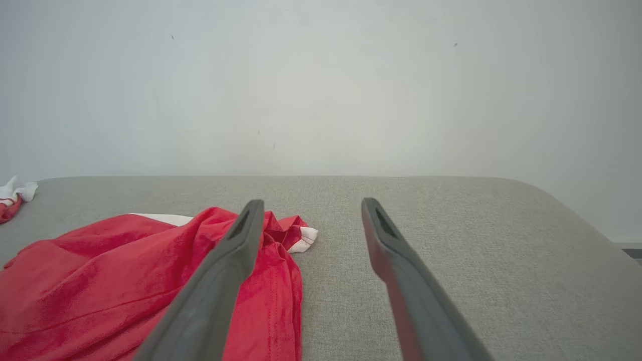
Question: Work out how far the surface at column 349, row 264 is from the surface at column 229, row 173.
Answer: 49.2 cm

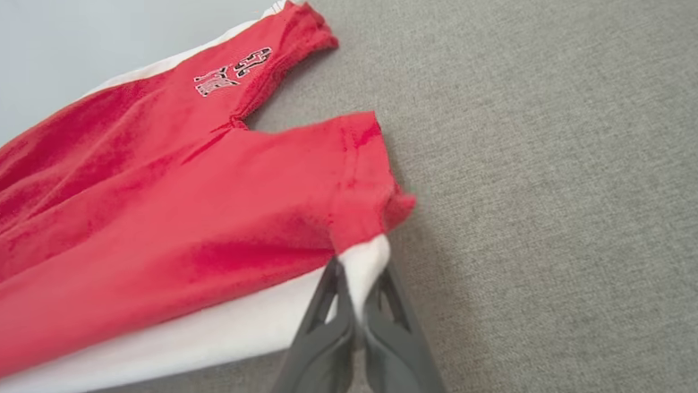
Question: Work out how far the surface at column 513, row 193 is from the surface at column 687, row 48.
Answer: 9.4 cm

